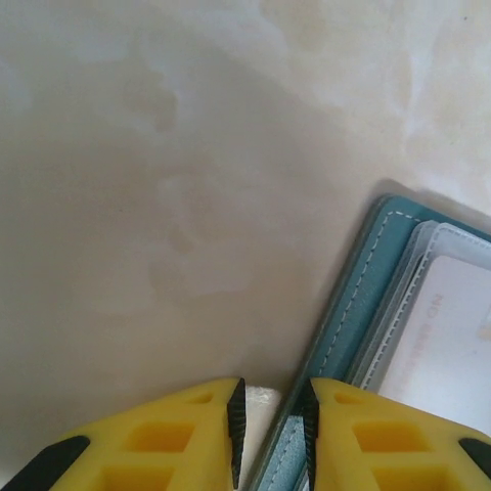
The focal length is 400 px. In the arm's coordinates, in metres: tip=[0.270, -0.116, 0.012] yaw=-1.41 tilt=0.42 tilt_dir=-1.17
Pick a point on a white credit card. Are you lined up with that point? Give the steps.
White credit card: at (483, 348)
Where the gripper would land: (271, 390)
Gap right in the picture ~ 0.051 m
Gap up in the picture ~ 0.008 m
Picture right, in the arm's axes = (cos(yaw), sin(yaw)) = (cos(-1.41), sin(-1.41)) = (0.160, -0.987)
Picture up, in the arm's axes = (-sin(yaw), cos(yaw)) = (0.987, 0.160)
Move = gap right * picture right + gap up * picture up = 0.051 * (0.160, -0.987) + 0.008 * (0.987, 0.160) = (0.016, -0.049) m
Goal = tip + move = (0.270, -0.116) + (0.016, -0.049) = (0.286, -0.165) m
Length of the move = sqrt(0.016**2 + (-0.049)**2) = 0.052 m
Lined up (within 0.02 m)? 0.052 >= 0.02, so no
